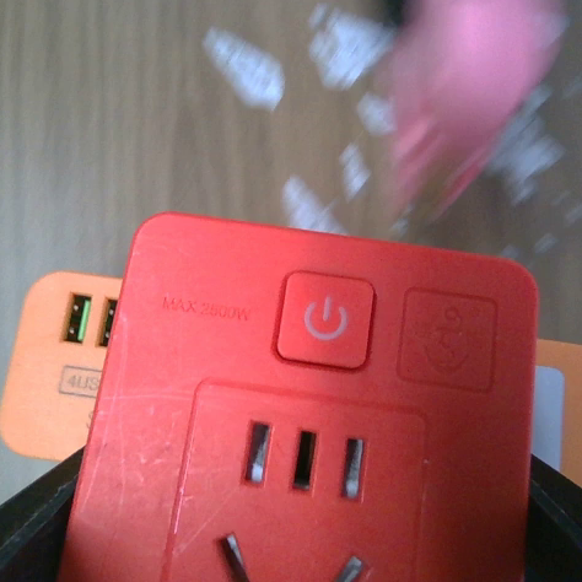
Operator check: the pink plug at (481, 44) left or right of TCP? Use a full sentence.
Relative to my fingers, the pink plug at (481, 44) is on my right.
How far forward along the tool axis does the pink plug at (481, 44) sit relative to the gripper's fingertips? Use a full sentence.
To be level with the pink plug at (481, 44), the gripper must still advance 6 centimetres.
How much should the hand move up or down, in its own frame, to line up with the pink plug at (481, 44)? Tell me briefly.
Move the gripper 7 centimetres up.
